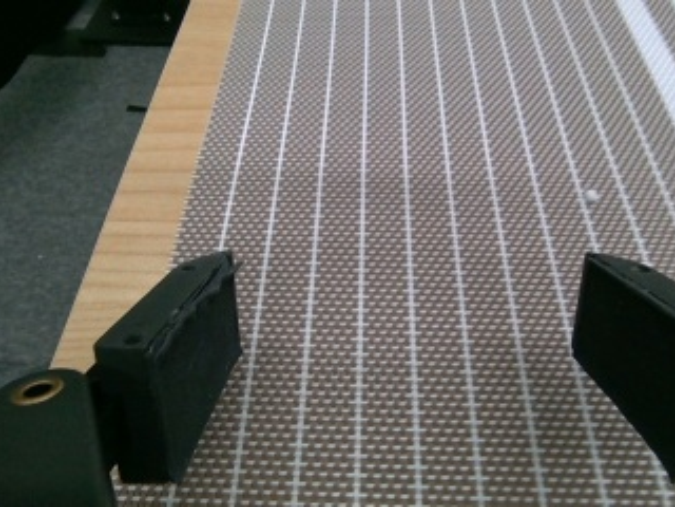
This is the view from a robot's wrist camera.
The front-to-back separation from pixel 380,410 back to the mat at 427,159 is 0.038 m.
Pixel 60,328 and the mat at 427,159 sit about 0.857 m from each other.
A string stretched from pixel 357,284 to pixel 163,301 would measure 0.055 m.
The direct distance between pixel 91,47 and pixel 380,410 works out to 1.414 m.
